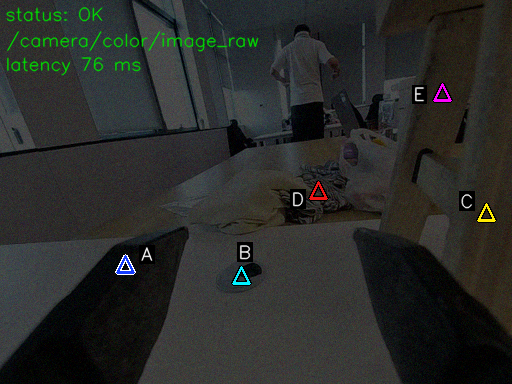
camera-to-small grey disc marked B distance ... 28.1 centimeters
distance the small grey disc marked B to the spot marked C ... 24.2 centimeters
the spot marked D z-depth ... 45.5 centimeters
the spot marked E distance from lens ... 11.6 centimeters
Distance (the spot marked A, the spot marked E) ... 14.9 centimeters
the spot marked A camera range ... 6.2 centimeters
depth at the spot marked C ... 6.9 centimeters
